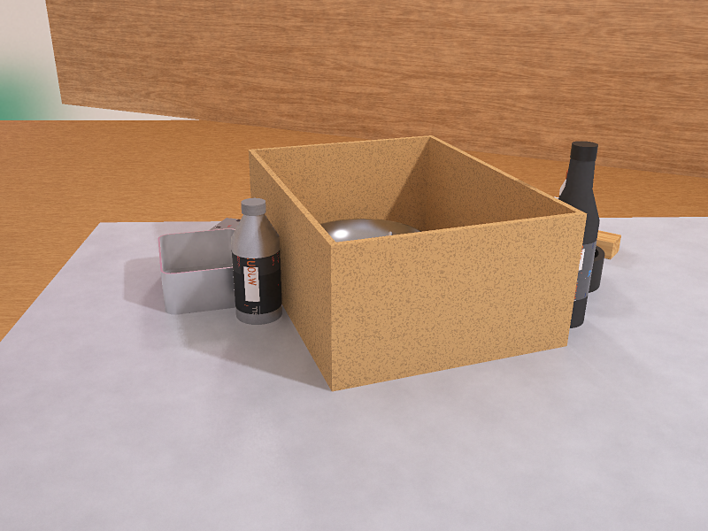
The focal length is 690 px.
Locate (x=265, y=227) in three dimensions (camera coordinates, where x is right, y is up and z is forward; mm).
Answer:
(-109, 46, 847)

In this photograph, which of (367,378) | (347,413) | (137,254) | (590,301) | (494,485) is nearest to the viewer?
(494,485)

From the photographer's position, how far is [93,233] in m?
1.17

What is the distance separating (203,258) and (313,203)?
19.0cm

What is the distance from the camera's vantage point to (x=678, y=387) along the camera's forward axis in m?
0.76

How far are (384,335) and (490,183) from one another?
1.041 ft

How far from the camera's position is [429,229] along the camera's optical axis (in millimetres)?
1152

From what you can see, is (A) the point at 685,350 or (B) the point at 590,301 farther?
(B) the point at 590,301

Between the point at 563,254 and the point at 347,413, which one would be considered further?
the point at 563,254

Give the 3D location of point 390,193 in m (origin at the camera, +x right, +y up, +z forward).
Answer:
(0.060, 0.117, 1.122)

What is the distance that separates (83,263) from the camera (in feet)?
3.47

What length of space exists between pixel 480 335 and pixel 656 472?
0.757ft

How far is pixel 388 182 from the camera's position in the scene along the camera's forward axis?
111.3 cm

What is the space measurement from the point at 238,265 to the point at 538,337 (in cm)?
37.4

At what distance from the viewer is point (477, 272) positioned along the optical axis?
75.0 cm

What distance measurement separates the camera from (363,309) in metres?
0.72

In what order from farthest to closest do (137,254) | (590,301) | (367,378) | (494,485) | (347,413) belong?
(137,254) > (590,301) > (367,378) > (347,413) > (494,485)

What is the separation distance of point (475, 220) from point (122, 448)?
575 mm

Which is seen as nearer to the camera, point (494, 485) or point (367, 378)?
point (494, 485)

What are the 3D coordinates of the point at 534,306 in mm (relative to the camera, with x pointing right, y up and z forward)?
(209, -48, 797)

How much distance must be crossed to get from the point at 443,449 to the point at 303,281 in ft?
0.85

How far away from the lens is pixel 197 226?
3.967ft

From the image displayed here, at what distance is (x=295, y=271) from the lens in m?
0.84
